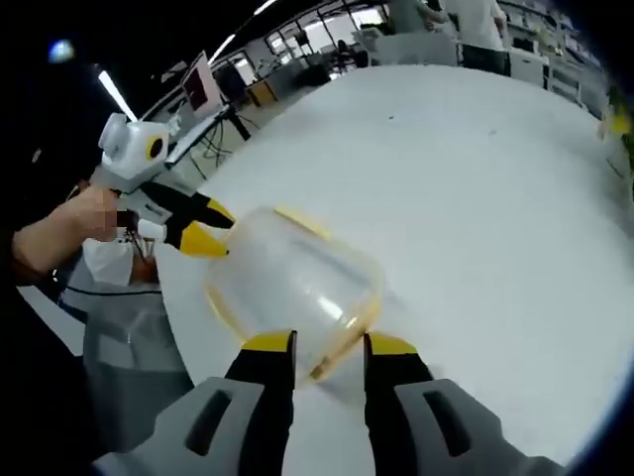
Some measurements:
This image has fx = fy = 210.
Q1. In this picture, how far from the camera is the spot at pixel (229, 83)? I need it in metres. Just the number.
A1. 3.818

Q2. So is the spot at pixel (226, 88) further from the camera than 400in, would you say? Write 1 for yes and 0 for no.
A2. 0

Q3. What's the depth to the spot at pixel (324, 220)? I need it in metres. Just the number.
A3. 0.278

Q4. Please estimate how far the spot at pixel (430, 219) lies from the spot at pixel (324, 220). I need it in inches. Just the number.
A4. 5.3

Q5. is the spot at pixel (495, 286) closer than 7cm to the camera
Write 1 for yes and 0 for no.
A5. 0

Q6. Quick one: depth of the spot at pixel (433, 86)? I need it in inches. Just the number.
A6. 16.5

